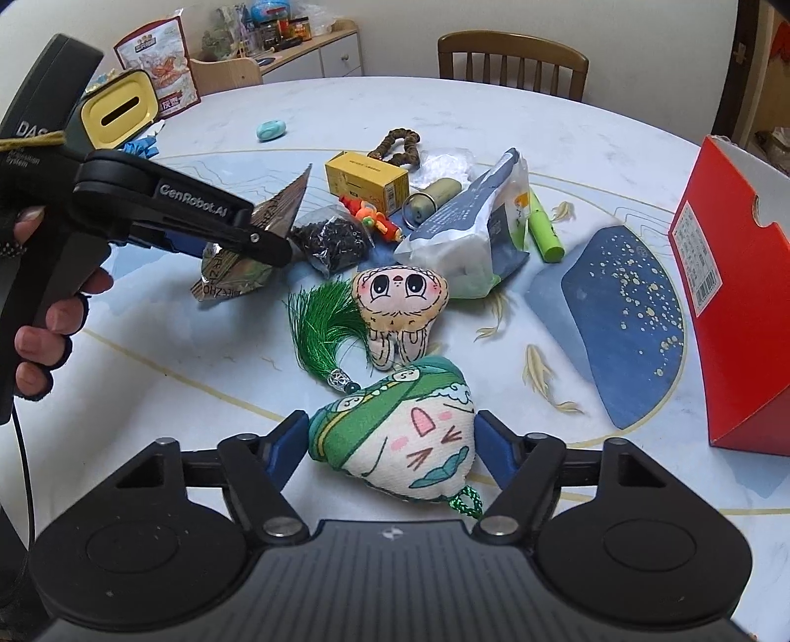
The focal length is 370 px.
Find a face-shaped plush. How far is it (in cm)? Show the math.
Pixel: (400, 301)
Opposite edges: (365, 324), (446, 302)
Span in pixels = √((446 - 365)² + (324 - 302)²) = 84 px
Physical span ≈ 4.5 cm
Depth = focal length × physical span / span in pixels = 370 × 4.5 / 84 = 19.8 cm
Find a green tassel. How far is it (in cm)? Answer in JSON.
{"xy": [326, 331], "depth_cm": 21.2}
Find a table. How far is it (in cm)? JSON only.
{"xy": [148, 376], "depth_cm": 21.1}
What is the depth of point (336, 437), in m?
0.13
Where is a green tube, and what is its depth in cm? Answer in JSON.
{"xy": [543, 232], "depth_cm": 24.6}
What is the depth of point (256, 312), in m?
0.24
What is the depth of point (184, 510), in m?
0.05
